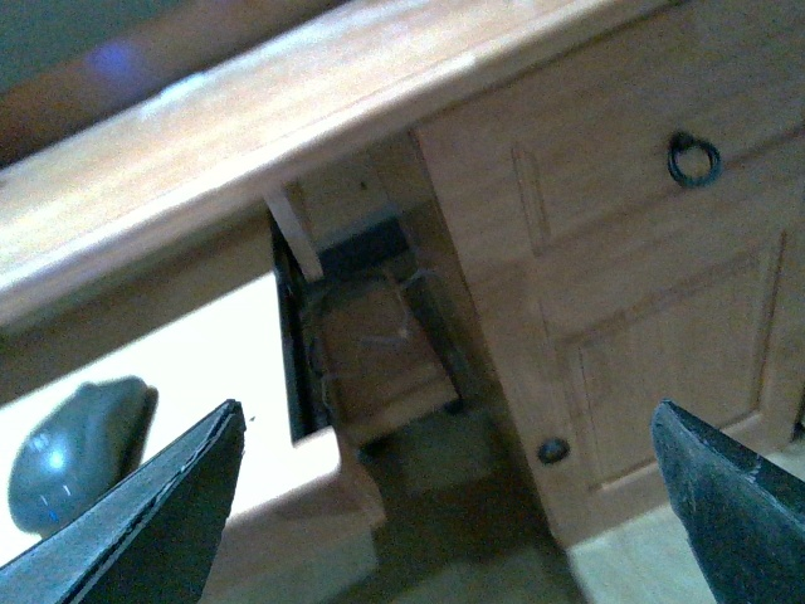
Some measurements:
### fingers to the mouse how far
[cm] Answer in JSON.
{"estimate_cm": 21.6}

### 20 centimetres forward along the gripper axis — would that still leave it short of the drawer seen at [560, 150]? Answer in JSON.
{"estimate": true}

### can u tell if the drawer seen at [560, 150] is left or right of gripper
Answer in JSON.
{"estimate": "right"}

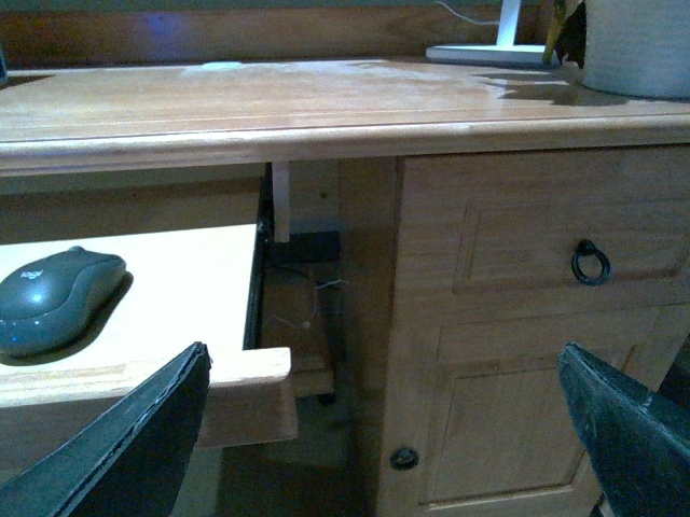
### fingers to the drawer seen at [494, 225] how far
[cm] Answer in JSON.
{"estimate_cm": 34.3}

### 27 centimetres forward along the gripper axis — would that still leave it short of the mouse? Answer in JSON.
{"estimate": false}

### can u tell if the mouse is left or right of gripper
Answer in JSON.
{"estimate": "left"}

